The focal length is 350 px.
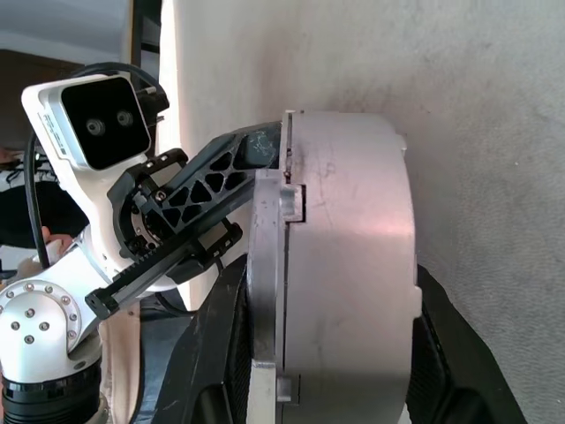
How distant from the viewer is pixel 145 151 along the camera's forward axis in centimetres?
18.5

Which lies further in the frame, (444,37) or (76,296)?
(76,296)

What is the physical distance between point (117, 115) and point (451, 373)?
0.17 m

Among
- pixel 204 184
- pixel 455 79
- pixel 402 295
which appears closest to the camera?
pixel 402 295

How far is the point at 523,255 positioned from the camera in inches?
3.64

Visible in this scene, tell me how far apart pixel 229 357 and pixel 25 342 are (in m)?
0.21

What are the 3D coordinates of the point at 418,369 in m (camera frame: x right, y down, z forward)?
(0.028, 0.031, 0.068)

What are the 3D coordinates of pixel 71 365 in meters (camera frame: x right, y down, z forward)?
(-0.135, 0.102, 0.227)

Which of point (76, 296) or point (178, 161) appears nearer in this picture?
point (178, 161)

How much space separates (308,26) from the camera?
191mm

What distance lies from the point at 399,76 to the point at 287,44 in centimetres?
10.2

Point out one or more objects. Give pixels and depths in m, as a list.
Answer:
- lid (266, 292): 0.074 m
- housing (353, 266): 0.064 m

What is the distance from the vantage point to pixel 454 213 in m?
0.11

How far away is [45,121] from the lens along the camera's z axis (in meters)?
0.15

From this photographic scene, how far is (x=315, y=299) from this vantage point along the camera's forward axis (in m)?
0.06

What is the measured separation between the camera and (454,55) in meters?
0.11

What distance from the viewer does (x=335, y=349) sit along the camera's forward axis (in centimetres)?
6.3
